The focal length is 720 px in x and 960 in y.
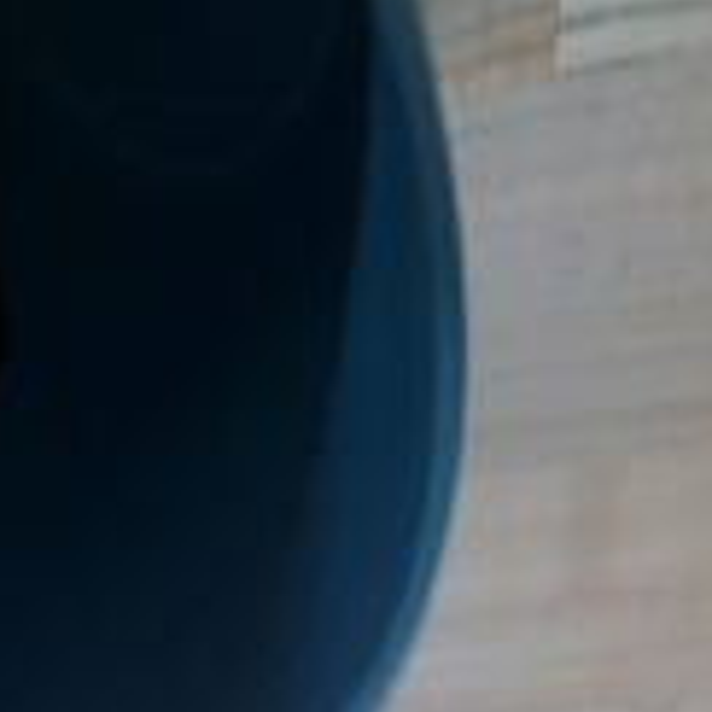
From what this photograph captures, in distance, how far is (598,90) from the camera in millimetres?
147

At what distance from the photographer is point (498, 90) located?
0.482 ft

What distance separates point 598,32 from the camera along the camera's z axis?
143mm

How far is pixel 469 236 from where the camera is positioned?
0.16 meters
